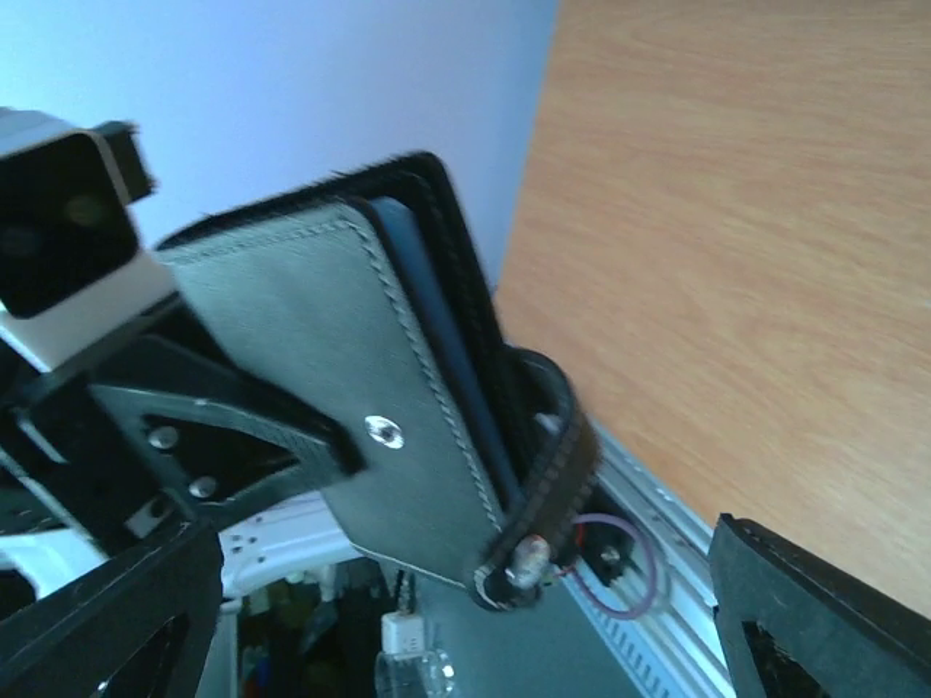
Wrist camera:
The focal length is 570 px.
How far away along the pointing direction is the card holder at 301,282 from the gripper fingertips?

0.035 m

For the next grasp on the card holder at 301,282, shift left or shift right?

Left

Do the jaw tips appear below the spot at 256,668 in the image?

No

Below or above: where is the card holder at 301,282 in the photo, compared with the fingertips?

Above

